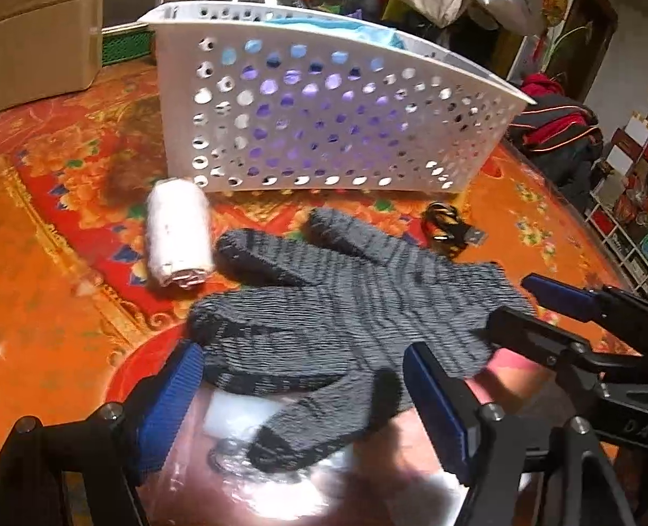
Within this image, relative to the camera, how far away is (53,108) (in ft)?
0.86

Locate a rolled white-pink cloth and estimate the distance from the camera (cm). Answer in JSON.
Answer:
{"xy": [178, 241], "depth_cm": 14.9}

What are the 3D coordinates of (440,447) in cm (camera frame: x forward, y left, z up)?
(7.8, -3.4, -5.2)

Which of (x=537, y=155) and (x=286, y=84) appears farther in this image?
(x=537, y=155)

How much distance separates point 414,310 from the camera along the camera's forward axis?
0.16 metres

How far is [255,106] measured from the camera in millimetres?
160

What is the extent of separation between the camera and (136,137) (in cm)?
24.8

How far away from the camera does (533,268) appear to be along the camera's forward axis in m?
0.26

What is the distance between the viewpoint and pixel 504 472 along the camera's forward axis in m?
0.05

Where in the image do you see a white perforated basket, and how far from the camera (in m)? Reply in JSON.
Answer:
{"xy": [326, 130], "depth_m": 0.187}

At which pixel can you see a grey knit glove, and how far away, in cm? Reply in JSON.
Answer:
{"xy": [342, 315], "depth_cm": 15.7}

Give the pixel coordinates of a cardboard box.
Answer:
[29, 34]

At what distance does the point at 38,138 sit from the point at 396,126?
1.124 feet

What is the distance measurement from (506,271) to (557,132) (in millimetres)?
688

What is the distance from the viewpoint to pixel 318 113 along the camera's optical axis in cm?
17.4

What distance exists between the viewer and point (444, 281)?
0.18m

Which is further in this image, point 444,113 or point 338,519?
point 444,113

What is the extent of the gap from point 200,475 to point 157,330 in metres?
0.08

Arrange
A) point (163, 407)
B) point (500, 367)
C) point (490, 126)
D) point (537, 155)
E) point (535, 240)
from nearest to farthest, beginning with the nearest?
point (163, 407) → point (500, 367) → point (490, 126) → point (535, 240) → point (537, 155)

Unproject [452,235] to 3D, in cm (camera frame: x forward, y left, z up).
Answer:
(22.8, -9.5, 2.0)

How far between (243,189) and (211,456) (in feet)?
0.54
